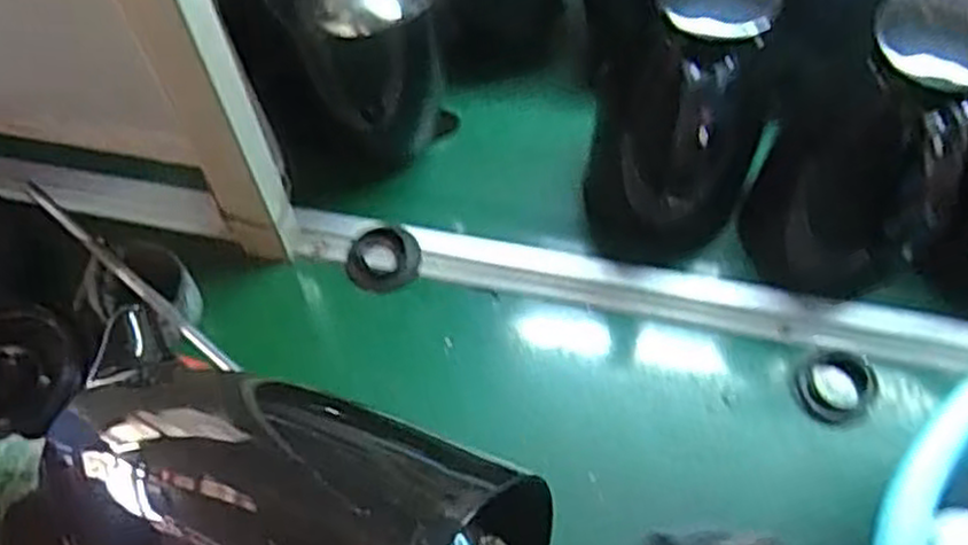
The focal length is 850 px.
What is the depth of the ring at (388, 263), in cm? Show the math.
Opposite edges: (344, 262), (422, 262)
Physical span ≈ 6.5 cm
Span in the image = 422 − 344 = 78 px
Depth = focal length × physical span ÷ span in the image = 850 × 6.5 ÷ 78 = 70.8 cm
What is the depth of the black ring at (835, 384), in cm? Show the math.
Opposite edges: (792, 388), (879, 388)
Physical span ≈ 6.6 cm
Span in the image = 879 − 792 = 87 px
Depth = focal length × physical span ÷ span in the image = 850 × 6.6 ÷ 87 = 64.5 cm
